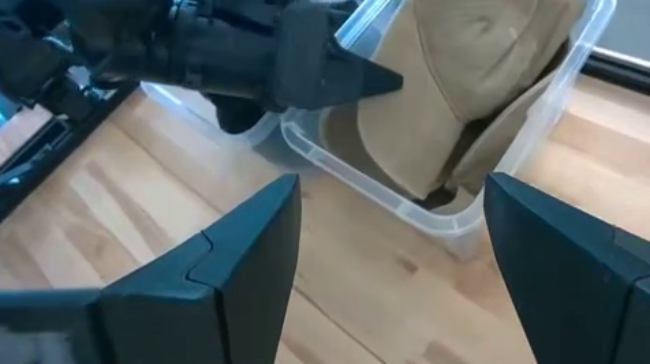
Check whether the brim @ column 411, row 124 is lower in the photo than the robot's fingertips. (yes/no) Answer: No.
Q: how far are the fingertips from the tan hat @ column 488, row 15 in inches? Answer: 9.8
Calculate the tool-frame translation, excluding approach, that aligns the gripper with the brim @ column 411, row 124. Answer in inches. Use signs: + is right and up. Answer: [1.1, -2.7]
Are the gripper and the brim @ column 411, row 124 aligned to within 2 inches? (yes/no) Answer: No.
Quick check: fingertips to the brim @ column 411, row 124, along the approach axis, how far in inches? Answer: 9.1
